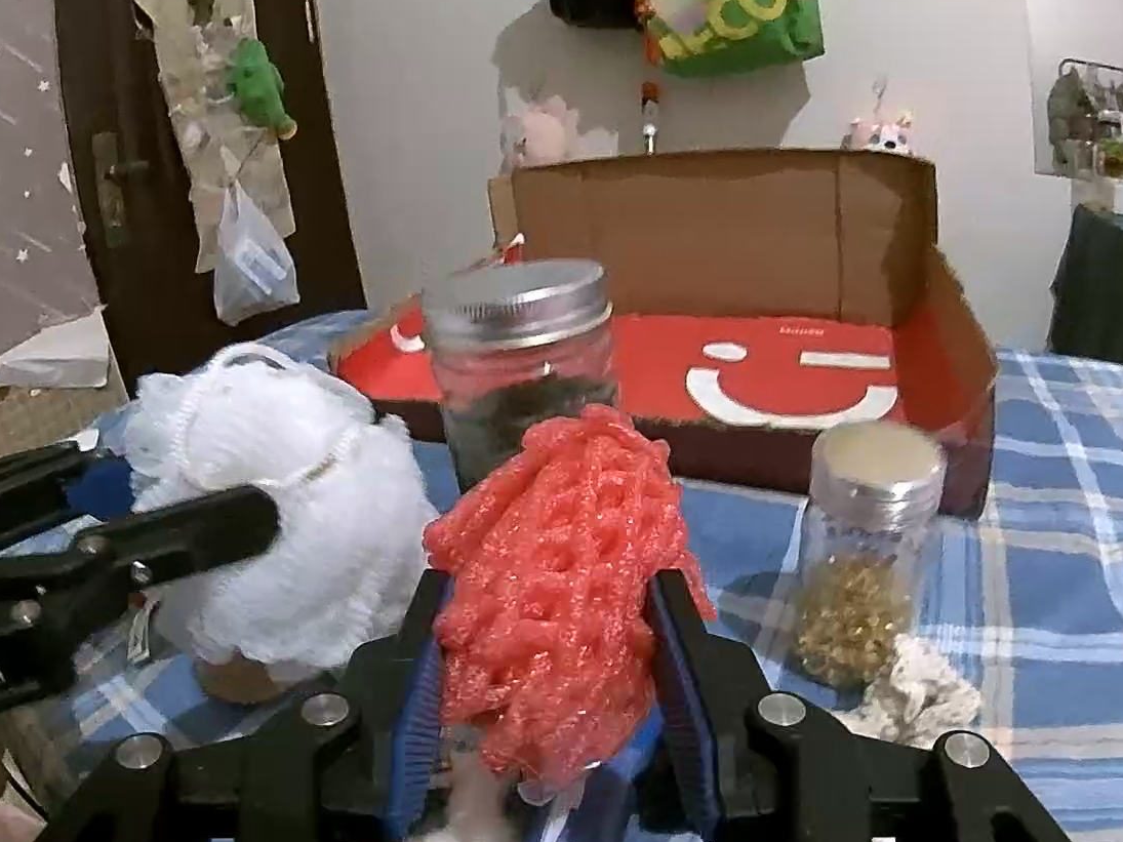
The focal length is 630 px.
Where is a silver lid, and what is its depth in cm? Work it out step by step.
Position in the image: (510, 307)
Endpoints: (424, 317), (607, 295)
Span in pixels = √((607 - 424)² + (317 - 295)²) = 184 px
Real span ≈ 5.2 cm
Depth = focal length × real span / span in pixels = 630 × 5.2 / 184 = 17.8 cm
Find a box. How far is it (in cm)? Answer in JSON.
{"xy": [760, 261], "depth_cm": 47.6}
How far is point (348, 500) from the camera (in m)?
0.155
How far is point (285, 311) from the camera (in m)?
1.559
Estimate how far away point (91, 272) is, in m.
1.019
